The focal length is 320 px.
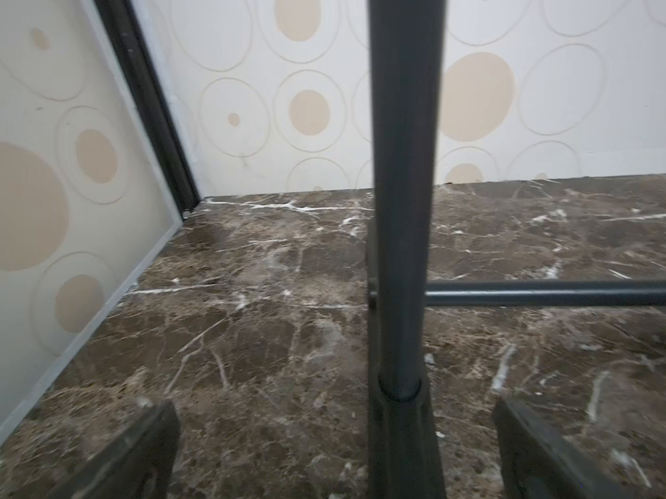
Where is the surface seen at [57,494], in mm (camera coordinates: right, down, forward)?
(-54, 45, 64)

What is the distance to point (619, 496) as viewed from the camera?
61 mm

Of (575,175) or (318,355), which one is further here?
(575,175)

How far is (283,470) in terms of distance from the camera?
189 mm

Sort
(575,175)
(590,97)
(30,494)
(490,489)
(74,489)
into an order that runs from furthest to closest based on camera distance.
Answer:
(575,175) > (590,97) > (30,494) > (490,489) > (74,489)

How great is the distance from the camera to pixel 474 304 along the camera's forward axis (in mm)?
241

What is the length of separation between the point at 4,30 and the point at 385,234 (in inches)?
15.32

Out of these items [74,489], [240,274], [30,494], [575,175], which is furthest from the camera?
[575,175]

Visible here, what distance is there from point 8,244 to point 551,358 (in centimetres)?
44.8

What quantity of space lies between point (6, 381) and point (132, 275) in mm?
153

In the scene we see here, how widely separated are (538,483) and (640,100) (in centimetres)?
53.6

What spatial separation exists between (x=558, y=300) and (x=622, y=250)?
0.437 ft

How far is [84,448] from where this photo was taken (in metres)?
0.210

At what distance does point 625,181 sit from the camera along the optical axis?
402mm

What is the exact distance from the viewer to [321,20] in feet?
1.253

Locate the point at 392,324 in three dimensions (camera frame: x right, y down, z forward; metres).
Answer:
(0.027, 0.031, 0.143)

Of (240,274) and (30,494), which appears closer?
(30,494)

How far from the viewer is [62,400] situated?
0.239 metres

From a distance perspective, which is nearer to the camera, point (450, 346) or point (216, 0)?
point (450, 346)

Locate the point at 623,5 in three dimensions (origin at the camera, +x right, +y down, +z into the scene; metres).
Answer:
(0.335, -0.264, 0.353)

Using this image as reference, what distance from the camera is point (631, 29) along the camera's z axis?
14.37 inches

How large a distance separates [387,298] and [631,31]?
483 mm

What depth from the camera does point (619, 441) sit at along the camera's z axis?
182 mm
